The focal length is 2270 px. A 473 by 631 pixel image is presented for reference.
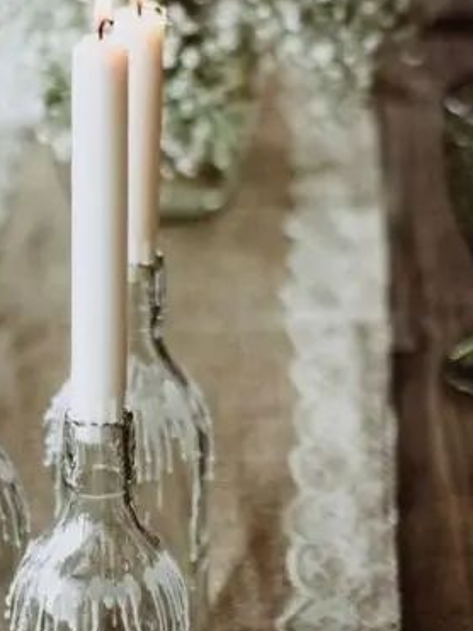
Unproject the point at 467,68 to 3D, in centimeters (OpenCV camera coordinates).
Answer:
(22, -23, 215)

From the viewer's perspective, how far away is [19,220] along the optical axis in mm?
1808

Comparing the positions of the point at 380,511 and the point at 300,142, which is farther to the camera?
the point at 300,142

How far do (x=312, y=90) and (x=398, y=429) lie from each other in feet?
1.30

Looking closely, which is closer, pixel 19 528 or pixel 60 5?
pixel 19 528

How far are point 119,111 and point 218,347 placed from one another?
2.33 feet

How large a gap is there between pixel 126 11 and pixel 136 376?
0.20 metres

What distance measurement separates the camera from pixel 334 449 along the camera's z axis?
1461mm

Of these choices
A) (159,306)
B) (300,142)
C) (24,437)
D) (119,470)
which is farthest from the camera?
(300,142)

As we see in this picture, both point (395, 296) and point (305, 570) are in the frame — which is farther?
point (395, 296)

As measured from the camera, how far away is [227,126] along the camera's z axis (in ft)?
5.63

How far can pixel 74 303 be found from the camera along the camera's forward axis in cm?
95

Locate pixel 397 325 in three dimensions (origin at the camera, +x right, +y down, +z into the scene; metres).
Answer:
(0.12, 0.01, 1.64)

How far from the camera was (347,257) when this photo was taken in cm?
175

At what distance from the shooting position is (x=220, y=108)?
66.5 inches

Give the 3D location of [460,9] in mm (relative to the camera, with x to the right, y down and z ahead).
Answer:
(227, -310, 2294)

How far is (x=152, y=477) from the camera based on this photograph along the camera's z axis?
1.25 m

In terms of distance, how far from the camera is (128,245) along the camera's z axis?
3.47ft

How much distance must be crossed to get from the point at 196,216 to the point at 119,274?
0.86 meters

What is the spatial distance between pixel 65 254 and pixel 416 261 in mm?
270

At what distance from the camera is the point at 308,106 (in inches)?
79.8

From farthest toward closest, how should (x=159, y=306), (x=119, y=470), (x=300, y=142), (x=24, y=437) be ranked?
1. (x=300, y=142)
2. (x=24, y=437)
3. (x=159, y=306)
4. (x=119, y=470)

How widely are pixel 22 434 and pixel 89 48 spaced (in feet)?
2.00
